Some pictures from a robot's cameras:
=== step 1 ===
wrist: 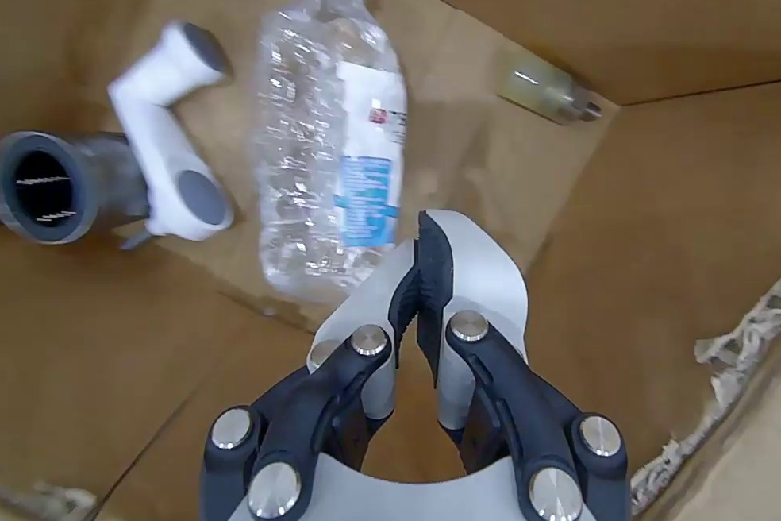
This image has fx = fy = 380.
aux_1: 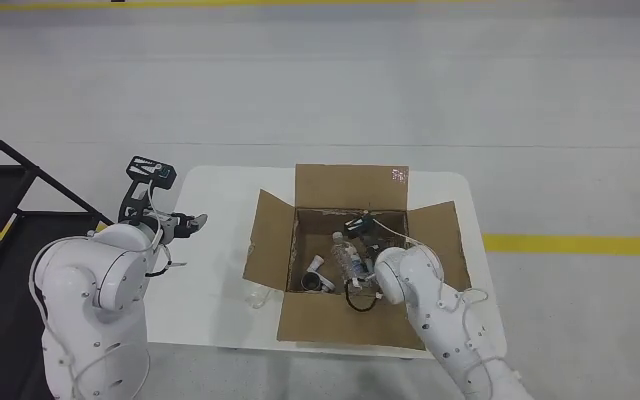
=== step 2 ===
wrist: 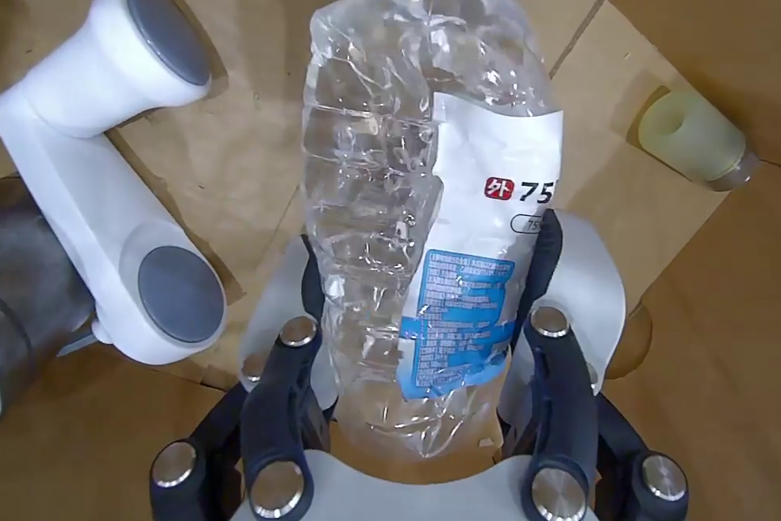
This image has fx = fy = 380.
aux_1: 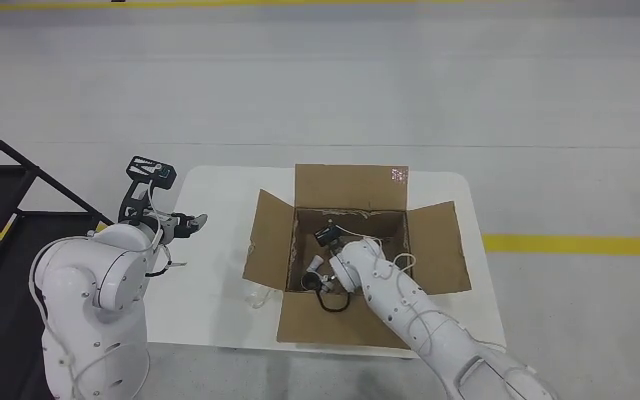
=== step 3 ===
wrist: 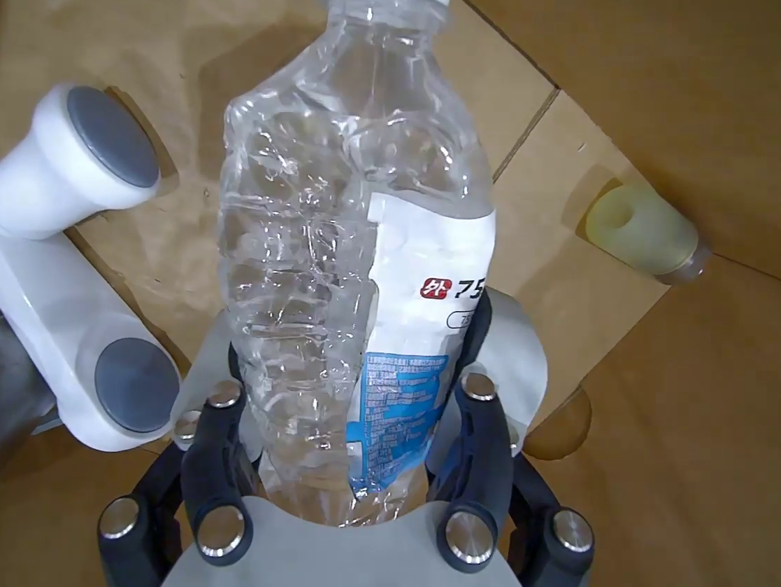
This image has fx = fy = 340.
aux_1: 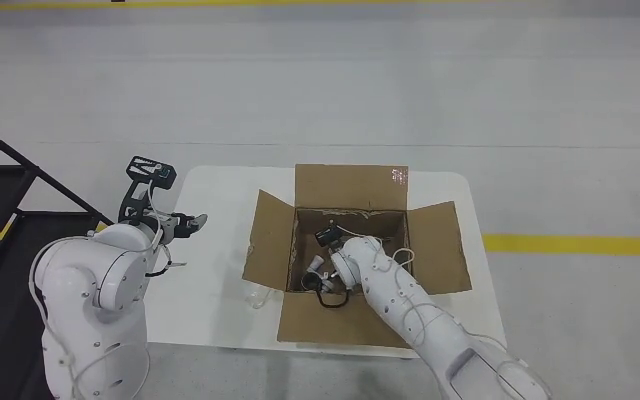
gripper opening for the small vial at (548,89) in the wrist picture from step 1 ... 0.027 m.
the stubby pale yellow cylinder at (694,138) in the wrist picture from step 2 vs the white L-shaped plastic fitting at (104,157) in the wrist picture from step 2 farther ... The stubby pale yellow cylinder.
